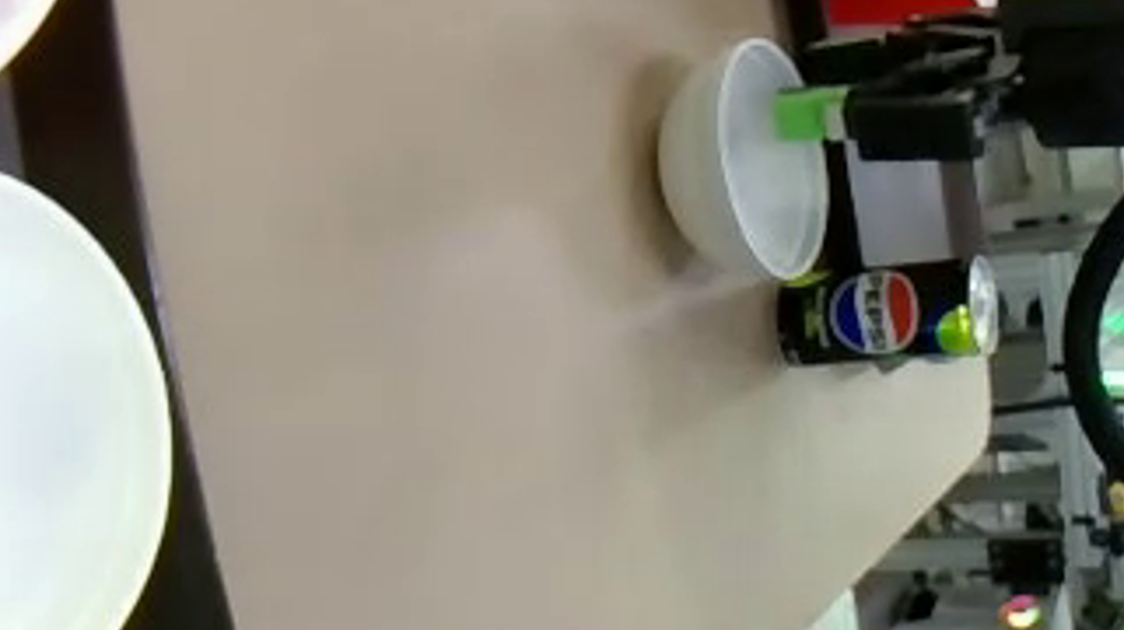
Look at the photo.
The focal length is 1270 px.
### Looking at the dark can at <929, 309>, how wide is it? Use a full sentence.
To fit around the dark can at <929, 309>, the fingers should spread 48 mm.

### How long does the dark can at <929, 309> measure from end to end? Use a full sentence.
The length of the dark can at <929, 309> is about 120 mm.

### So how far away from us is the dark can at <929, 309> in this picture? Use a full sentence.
The dark can at <929, 309> lies at roughly 649 mm from the camera.

